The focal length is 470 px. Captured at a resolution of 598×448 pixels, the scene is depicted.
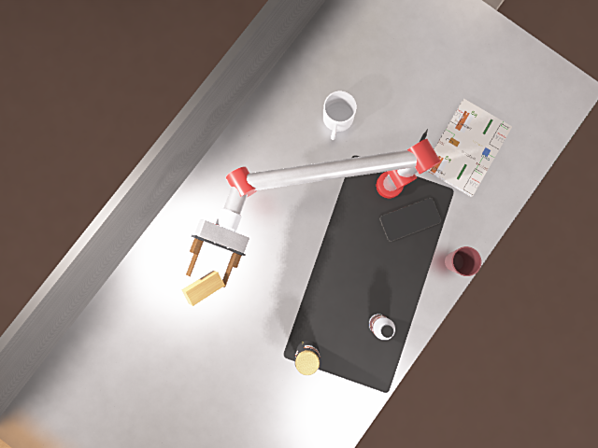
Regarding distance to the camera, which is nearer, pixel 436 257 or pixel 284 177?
pixel 284 177

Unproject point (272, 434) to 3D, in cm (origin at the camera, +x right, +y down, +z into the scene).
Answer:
(-6.9, 54.9, 122.8)

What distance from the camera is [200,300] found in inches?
40.42

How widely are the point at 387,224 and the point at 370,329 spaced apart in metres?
0.282

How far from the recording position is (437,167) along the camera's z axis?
49.73 inches

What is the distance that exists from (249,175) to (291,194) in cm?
24.3

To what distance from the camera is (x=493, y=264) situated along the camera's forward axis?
2108mm

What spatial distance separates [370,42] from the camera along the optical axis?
131.7 cm

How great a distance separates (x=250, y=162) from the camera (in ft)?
4.248

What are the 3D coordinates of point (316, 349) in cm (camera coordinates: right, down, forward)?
(4.3, 30.9, 115.3)

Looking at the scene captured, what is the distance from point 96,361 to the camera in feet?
4.126

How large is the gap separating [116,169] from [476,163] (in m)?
1.621

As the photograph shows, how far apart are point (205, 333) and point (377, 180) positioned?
2.016 ft

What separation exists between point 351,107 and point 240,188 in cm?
42.7

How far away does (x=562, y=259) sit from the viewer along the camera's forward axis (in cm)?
210.1

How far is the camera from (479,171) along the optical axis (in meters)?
1.259

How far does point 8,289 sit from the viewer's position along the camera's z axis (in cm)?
215.8

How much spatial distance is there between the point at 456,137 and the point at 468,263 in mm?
346

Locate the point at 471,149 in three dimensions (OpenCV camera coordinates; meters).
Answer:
(0.472, -0.204, 1.265)
